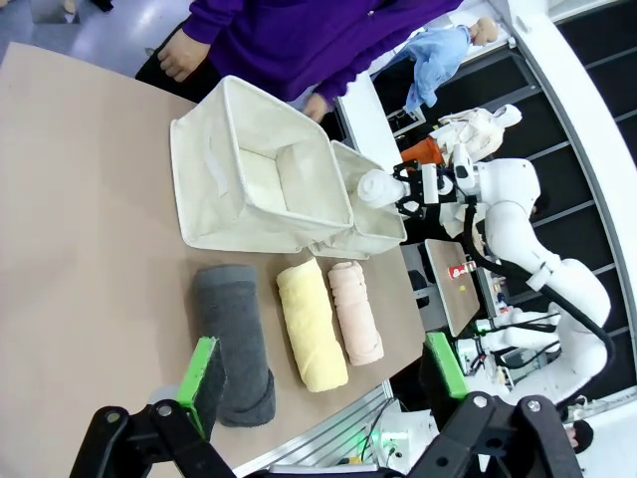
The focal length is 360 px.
the spot at [589, 29] z distance from camera: 9.7 feet
the spot at [593, 76] z distance from camera: 9.9 feet
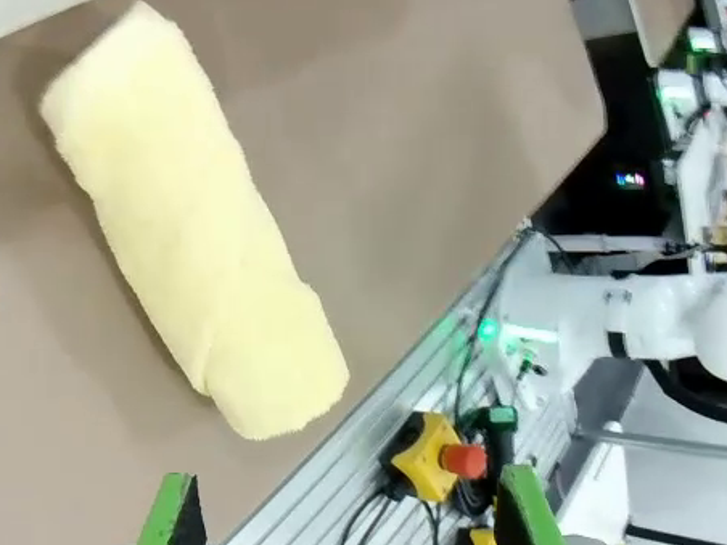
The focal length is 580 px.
the spot at [298, 217] z distance from camera: 1.2 feet
the spot at [494, 92] z distance from camera: 1.9 feet
